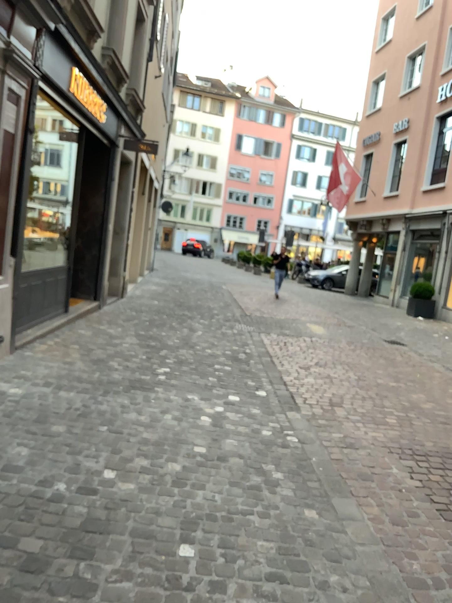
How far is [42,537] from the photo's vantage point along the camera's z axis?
2.15m

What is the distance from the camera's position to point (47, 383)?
412 cm

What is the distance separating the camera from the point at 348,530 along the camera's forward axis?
8.55 feet

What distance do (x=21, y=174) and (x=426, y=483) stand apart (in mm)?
4144

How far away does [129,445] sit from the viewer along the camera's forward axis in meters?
3.22

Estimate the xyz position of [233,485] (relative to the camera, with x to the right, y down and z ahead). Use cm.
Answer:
(5, 109, 290)

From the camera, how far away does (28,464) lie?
9.00ft

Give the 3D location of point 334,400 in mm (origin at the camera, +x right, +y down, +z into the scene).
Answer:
(1063, 1028, 4934)

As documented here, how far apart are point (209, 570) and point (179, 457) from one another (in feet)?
3.57

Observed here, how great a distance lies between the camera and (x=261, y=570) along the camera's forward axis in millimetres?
2162

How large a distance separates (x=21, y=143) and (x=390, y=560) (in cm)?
427

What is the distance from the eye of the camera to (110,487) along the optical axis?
265cm

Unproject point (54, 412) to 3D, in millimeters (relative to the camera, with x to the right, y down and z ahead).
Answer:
(-1196, 820, 3539)

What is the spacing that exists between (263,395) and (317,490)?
6.17ft

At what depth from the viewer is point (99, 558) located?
81.2 inches

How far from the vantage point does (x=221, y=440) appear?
3.56m
